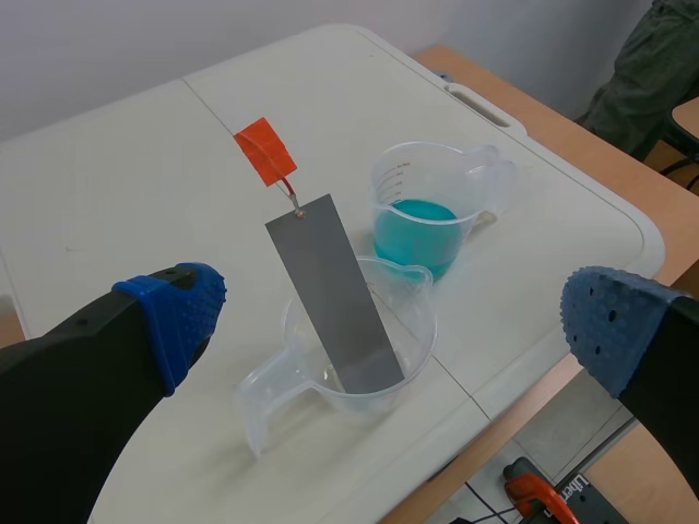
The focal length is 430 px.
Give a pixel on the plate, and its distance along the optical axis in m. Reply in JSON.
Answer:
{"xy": [332, 294], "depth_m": 0.278}

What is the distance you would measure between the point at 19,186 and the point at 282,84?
0.318 meters

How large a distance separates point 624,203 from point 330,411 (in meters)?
0.357

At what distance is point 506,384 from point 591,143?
0.698 metres

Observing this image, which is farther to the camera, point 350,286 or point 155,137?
point 155,137

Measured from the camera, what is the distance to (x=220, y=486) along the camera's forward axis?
281 millimetres

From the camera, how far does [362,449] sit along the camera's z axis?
297 millimetres

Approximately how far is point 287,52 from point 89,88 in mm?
299

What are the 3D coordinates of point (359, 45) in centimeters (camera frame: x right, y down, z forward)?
(0.9, -32.2, 60.8)

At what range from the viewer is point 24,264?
15.11 inches

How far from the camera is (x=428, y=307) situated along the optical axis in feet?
1.174

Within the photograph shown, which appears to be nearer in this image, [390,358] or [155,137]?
[390,358]

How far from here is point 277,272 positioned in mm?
383

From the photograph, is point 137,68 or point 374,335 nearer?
point 374,335

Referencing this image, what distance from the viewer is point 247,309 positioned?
14.21 inches

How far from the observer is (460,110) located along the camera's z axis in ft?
1.710

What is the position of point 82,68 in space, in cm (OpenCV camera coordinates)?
(-38.2, -28.6, 59.9)

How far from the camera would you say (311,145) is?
1.585 ft
